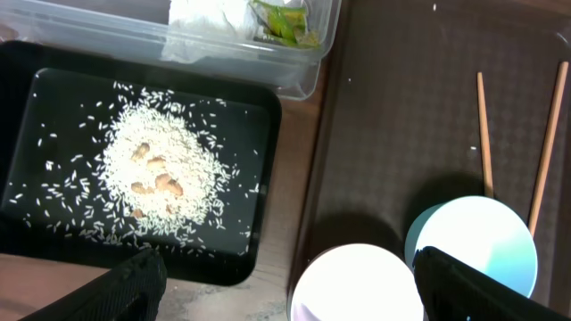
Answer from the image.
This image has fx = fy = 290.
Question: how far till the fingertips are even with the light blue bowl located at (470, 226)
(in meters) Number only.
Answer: 0.169

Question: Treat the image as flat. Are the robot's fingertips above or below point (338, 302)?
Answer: Above.

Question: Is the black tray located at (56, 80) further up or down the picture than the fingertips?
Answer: Up.

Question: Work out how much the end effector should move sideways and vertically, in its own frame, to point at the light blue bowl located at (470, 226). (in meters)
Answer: right 0.192 and down 0.122

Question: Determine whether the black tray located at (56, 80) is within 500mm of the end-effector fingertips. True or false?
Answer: True.

